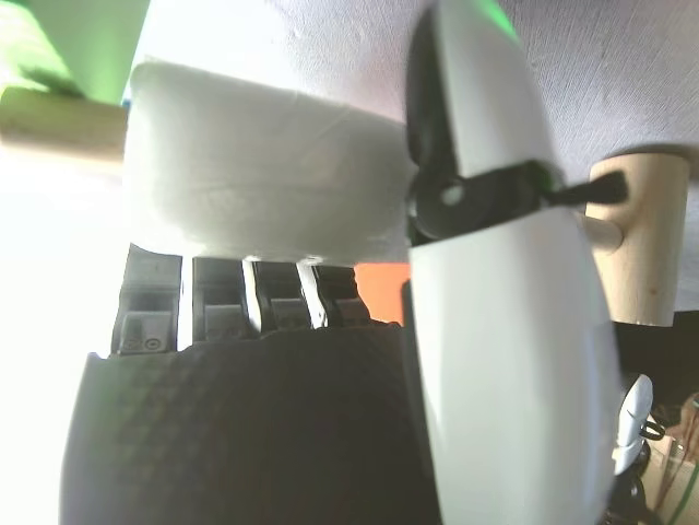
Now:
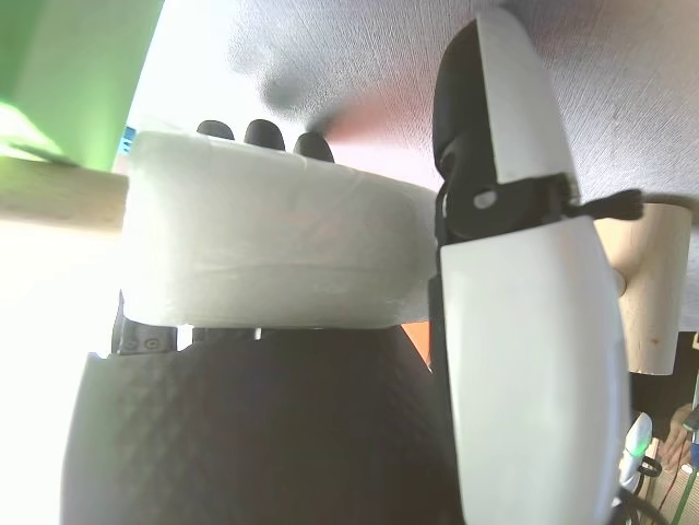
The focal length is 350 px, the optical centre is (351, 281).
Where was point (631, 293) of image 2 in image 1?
[629, 244]
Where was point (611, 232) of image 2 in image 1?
hidden
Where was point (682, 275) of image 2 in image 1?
[680, 225]
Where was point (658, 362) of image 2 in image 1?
[656, 313]
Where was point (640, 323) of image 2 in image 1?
[638, 273]
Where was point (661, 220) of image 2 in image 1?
[657, 169]
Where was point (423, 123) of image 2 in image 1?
hidden
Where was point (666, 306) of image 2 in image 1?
[664, 256]
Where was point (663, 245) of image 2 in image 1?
[660, 194]
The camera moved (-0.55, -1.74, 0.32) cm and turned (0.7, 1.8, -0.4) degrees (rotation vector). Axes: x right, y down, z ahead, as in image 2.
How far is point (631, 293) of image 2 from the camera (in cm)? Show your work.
In image 1: (629, 244)
Lens distortion: too large to triangulate
Depth ~ 13.3 cm
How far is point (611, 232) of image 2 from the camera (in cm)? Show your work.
In image 1: hidden, so can't triangulate
Depth ~ 14.0 cm
